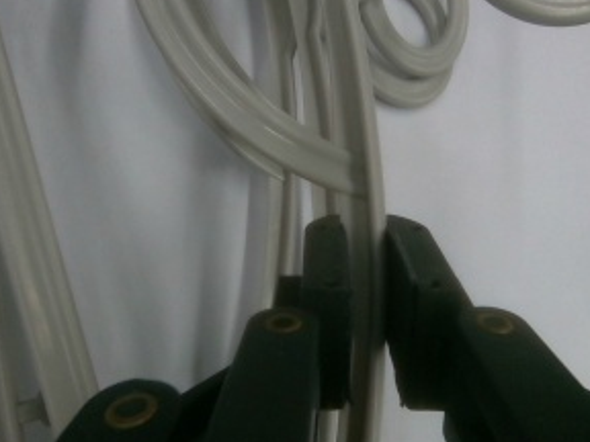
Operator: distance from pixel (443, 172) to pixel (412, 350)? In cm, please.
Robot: 13.7cm.
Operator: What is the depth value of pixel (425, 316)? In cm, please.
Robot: 7.4cm.
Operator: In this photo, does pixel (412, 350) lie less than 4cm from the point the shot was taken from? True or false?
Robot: False.
